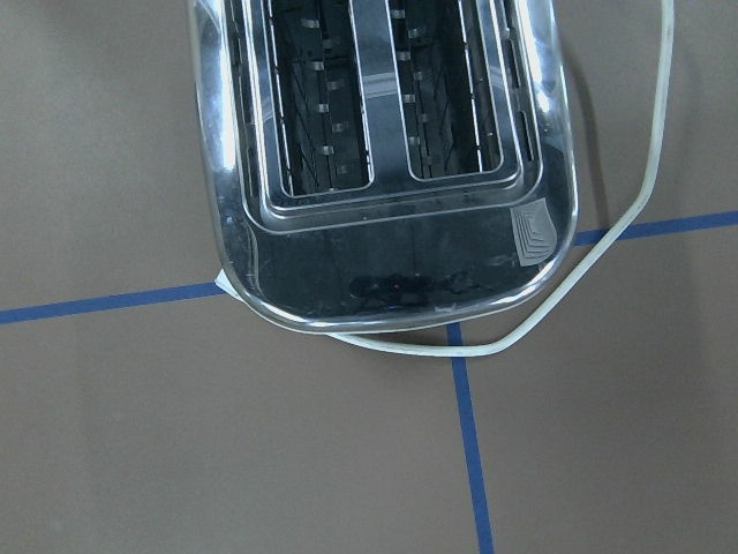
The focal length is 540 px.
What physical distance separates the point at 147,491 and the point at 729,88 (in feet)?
1.74

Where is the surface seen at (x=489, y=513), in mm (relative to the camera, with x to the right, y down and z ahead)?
(86, 166, 381)

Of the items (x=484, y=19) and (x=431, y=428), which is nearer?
(x=484, y=19)

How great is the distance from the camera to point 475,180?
219mm

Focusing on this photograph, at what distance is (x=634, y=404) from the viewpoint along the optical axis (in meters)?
0.38

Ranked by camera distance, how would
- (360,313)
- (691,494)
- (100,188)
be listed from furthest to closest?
(100,188), (691,494), (360,313)

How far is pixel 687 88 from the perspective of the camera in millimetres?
405

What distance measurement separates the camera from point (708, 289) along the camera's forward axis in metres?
0.39

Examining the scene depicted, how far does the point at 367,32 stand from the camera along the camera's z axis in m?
0.23

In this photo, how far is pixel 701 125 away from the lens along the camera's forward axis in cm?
40.1

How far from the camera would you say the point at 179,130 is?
16.56 inches

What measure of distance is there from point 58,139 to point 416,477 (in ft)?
1.25

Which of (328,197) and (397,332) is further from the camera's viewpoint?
(397,332)

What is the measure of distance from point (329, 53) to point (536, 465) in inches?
12.23

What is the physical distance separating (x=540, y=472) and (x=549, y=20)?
296 mm

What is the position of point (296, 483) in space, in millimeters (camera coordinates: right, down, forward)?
(-52, 148, 389)

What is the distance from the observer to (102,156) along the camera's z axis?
16.58 inches

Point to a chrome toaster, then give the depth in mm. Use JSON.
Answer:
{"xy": [381, 151], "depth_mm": 220}
